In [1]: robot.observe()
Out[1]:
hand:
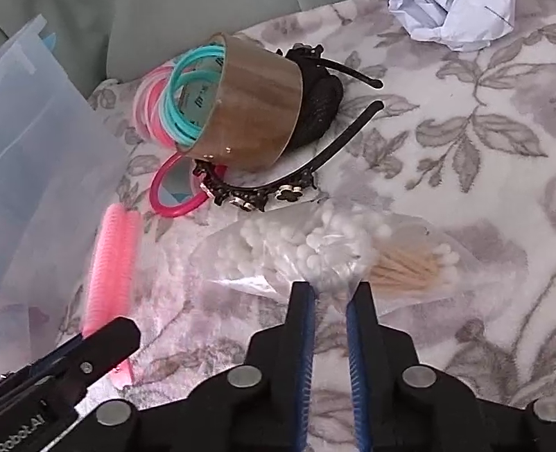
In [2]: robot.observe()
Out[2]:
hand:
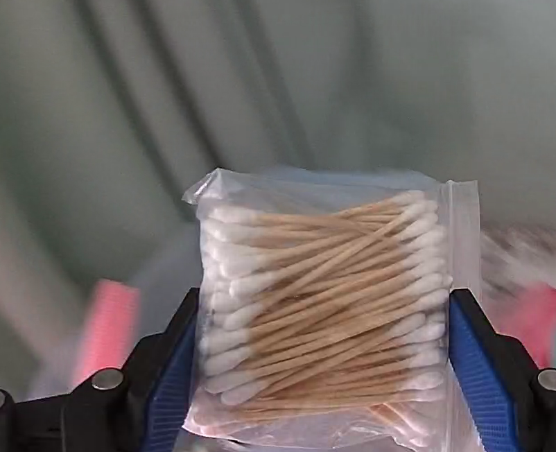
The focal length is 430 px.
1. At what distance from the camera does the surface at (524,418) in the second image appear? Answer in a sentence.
Looking through the camera, the surface at (524,418) in the second image is about 0.066 m away.
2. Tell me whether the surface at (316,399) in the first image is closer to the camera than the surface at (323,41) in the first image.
Yep
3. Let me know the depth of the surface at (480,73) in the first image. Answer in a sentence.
In camera coordinates, the surface at (480,73) in the first image has a depth of 0.253 m.
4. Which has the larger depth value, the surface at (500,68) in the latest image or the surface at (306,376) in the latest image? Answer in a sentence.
Comparing the surface at (500,68) in the latest image with the surface at (306,376) in the latest image, the object at greater depth is the surface at (500,68) in the latest image.
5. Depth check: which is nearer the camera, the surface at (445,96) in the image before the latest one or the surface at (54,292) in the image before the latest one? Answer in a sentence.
Of the surface at (445,96) in the image before the latest one and the surface at (54,292) in the image before the latest one, the lower depth value goes to the surface at (445,96) in the image before the latest one.
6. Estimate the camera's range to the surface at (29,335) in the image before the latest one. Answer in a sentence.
The surface at (29,335) in the image before the latest one lies at roughly 0.288 m from the camera.
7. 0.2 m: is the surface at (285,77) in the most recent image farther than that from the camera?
Yep
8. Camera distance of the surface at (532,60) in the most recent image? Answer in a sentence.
The distance between the lens and the surface at (532,60) in the most recent image is 0.320 m.
